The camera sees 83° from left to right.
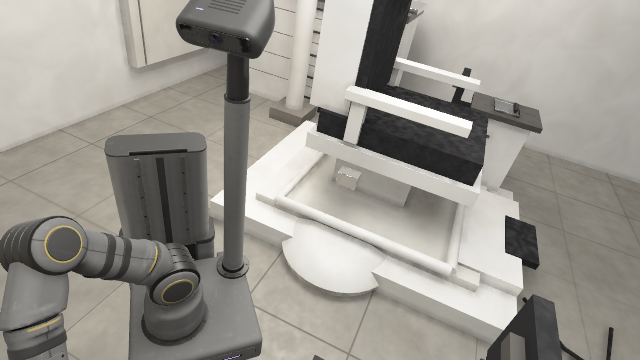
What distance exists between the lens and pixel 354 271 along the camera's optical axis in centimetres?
201.1

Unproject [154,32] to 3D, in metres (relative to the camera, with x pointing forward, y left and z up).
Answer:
(3.288, 1.511, 1.347)

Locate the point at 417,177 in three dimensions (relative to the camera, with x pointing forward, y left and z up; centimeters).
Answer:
(196.6, -53.2, 1.4)

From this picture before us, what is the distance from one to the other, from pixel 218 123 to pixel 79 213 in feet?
4.847

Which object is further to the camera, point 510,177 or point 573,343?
point 510,177

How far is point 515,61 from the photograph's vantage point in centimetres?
367.2

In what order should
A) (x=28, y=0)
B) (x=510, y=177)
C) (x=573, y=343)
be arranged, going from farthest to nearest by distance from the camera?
(x=510, y=177) > (x=28, y=0) > (x=573, y=343)

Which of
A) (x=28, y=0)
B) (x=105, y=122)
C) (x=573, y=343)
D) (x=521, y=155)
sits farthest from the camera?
(x=521, y=155)

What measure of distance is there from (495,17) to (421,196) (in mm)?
2211

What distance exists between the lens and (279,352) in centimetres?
172.2

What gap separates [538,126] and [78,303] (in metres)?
2.995

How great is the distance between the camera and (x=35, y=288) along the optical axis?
0.507m

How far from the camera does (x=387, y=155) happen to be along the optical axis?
6.625 ft

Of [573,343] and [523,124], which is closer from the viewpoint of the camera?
[573,343]

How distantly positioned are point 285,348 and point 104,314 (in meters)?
0.888

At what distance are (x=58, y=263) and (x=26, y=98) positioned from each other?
2.790 m

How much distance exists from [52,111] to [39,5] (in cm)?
76.1

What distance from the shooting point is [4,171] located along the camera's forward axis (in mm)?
2420

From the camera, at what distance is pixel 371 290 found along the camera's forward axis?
209.0 cm

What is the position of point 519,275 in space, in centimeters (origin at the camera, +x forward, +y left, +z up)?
(208.3, -115.4, -55.2)

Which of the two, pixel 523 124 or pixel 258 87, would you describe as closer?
pixel 523 124

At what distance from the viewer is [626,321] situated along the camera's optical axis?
2.220m

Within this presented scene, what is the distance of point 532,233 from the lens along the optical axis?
240.7 cm
